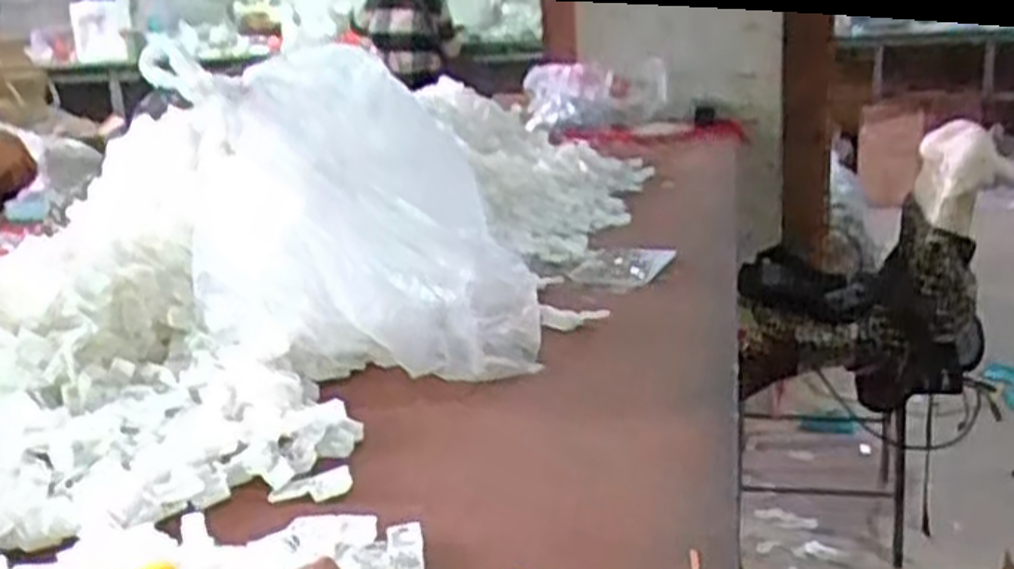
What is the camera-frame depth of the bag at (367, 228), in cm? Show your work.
Opposite edges: (192, 275), (533, 275)
Actual span across the line of sight: about 27.0 cm
Span in pixels = 533 - 192 = 341 px
Focal length: about 1040 px
Distance = focal length * actual span / span in pixels = 1040 * 27.0 / 341 = 82.3 cm
